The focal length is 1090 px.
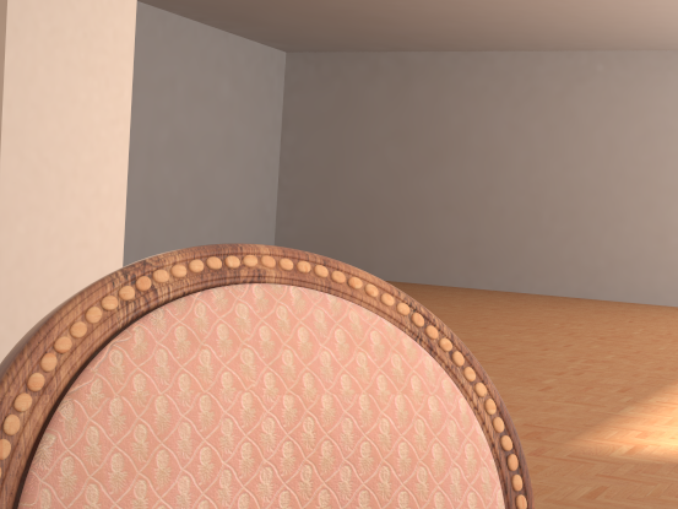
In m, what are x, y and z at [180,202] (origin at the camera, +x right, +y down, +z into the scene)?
(-2.51, -0.82, 17.54)

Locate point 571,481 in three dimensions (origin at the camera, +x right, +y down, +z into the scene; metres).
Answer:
(0.92, 0.89, 4.21)

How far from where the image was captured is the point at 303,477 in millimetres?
648

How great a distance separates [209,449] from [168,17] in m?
16.9

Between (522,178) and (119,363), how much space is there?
17.7m

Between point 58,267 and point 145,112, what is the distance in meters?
13.0

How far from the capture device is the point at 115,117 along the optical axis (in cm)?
416

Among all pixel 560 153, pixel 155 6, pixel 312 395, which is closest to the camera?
pixel 312 395

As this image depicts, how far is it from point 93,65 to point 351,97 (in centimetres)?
1563

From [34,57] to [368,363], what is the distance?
334 cm

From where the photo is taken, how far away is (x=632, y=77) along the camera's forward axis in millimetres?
17173

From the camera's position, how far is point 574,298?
17295 millimetres

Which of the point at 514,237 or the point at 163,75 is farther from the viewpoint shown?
the point at 514,237

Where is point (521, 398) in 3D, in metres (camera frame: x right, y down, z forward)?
(1.07, 0.84, 6.31)

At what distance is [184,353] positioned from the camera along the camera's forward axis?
0.63 meters

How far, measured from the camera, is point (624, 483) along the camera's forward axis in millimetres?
4212

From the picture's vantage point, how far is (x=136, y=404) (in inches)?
23.8

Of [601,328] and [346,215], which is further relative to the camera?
[346,215]

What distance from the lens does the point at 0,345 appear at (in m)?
3.71

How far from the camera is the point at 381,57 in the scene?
19.2 m

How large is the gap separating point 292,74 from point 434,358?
1962 centimetres

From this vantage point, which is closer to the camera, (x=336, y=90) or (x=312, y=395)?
(x=312, y=395)

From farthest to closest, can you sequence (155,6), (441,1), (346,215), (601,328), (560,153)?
1. (346,215)
2. (560,153)
3. (155,6)
4. (441,1)
5. (601,328)
